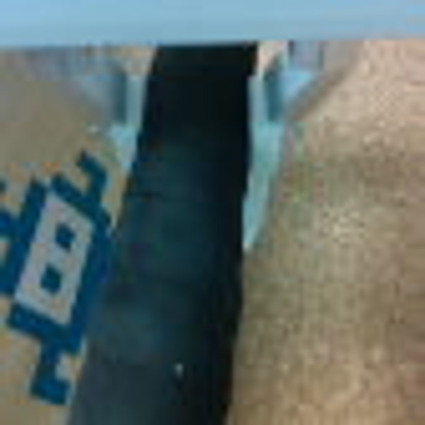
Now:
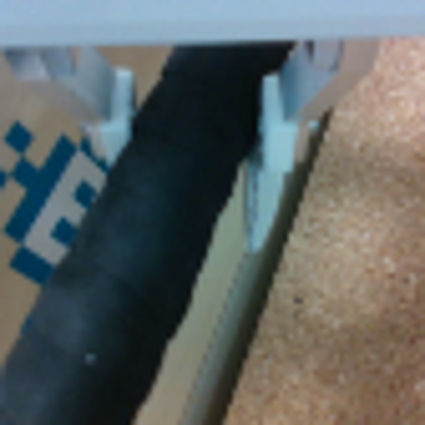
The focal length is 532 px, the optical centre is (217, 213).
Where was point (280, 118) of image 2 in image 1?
moved
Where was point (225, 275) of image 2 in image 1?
out of view
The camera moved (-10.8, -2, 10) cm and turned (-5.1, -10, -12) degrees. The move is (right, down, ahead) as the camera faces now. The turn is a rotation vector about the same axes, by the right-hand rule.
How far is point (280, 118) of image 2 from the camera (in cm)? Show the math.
In image 1: it moved, so can't triangulate
Depth ≈ 13.8 cm
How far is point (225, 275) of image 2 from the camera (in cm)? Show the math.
In image 1: out of view, so can't triangulate
Depth ≈ 26.9 cm
